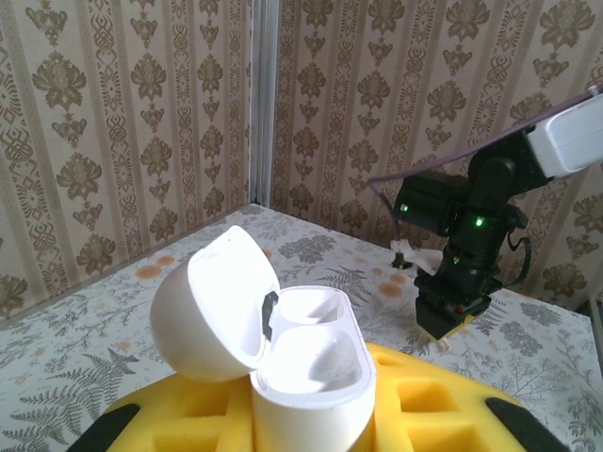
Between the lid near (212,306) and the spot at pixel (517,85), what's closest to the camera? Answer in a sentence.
Of the lid near (212,306) and the spot at pixel (517,85), the one in front from the camera's view is the lid near (212,306).

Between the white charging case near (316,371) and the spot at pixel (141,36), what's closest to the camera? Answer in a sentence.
Of the white charging case near (316,371) and the spot at pixel (141,36), the one in front from the camera's view is the white charging case near (316,371).

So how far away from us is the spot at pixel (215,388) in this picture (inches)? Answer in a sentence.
The distance from the camera to the spot at pixel (215,388) is 2.6 in.

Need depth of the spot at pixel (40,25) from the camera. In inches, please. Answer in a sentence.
In camera coordinates, the spot at pixel (40,25) has a depth of 17.8 in.

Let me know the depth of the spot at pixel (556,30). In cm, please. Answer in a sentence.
Measured from the camera, the spot at pixel (556,30) is 54.9 cm away.

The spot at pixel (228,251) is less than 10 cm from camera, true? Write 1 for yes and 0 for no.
1

